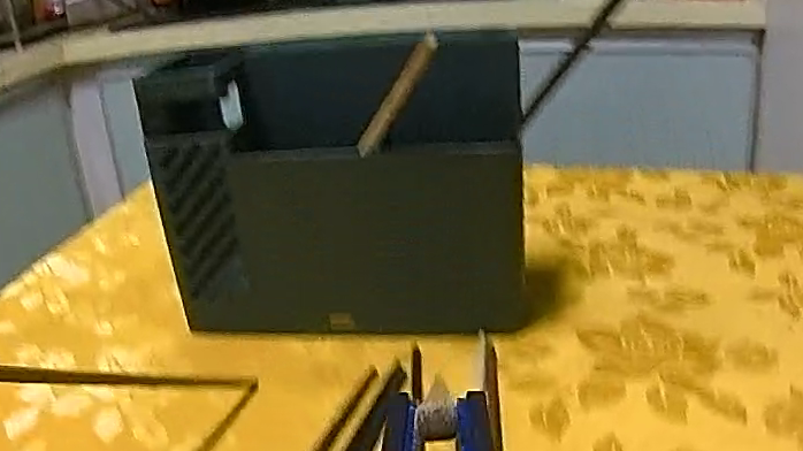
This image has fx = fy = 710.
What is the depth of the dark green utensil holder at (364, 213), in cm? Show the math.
Physical span: about 16.8 cm
Edges: (327, 41), (336, 333)
Span in pixels = sqrt((336 - 327)^2 + (333 - 41)^2) = 292 px
Depth = focal length * physical span / span in pixels = 710 * 16.8 / 292 = 40.8 cm
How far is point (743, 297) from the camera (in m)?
0.42
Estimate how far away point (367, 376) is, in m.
0.38
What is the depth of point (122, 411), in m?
0.35
